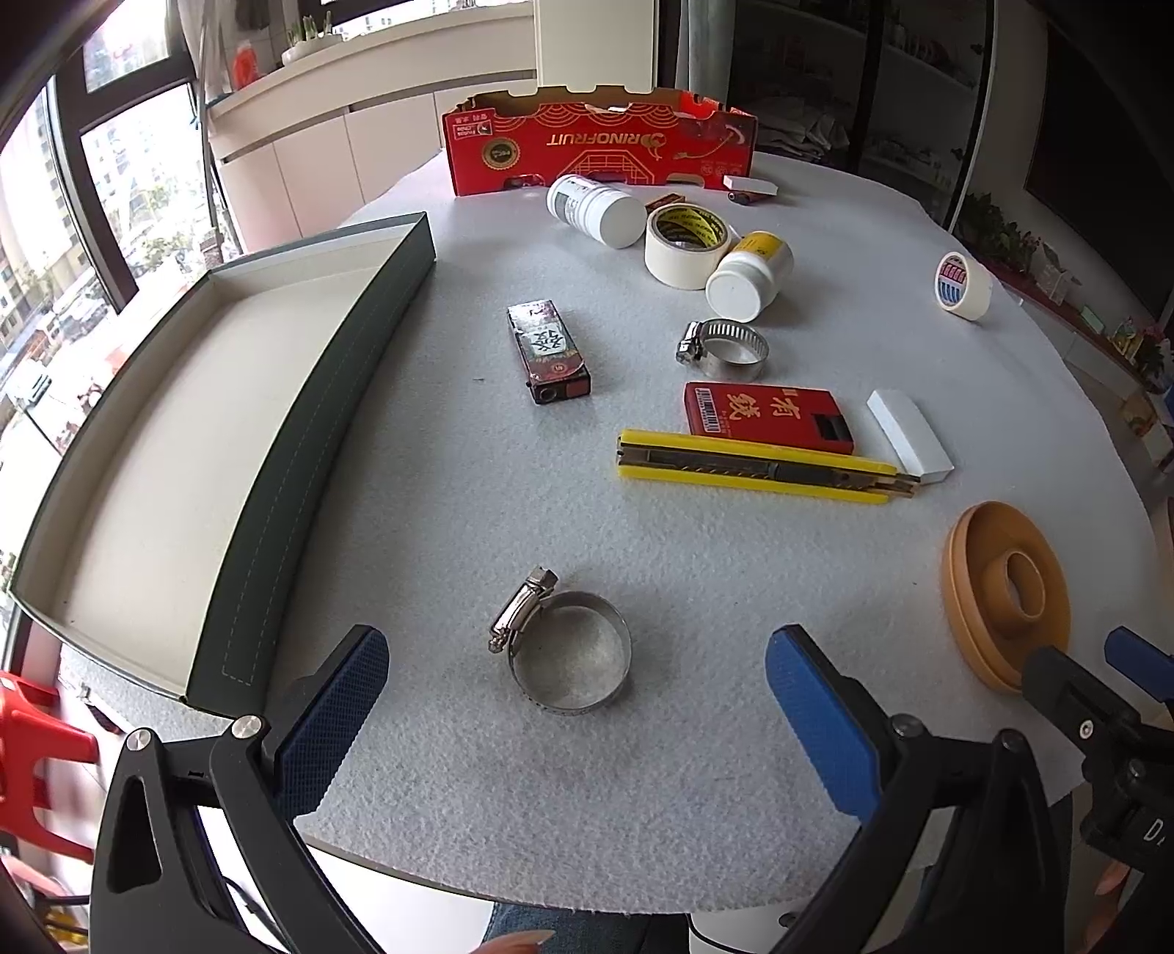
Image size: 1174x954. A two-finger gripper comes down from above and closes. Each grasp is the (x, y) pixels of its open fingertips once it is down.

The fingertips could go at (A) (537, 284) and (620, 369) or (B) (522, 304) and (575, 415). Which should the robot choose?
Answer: B

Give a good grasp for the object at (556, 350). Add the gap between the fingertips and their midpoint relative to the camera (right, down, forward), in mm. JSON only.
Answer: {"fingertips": [[494, 360], [594, 342]], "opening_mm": 47, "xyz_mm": [-14, -68, 197]}

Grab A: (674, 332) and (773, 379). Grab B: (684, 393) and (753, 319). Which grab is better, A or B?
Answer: A

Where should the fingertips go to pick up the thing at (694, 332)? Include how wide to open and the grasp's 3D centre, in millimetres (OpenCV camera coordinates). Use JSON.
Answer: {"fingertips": [[659, 335], [786, 372]], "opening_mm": 63, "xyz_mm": [69, -69, 195]}

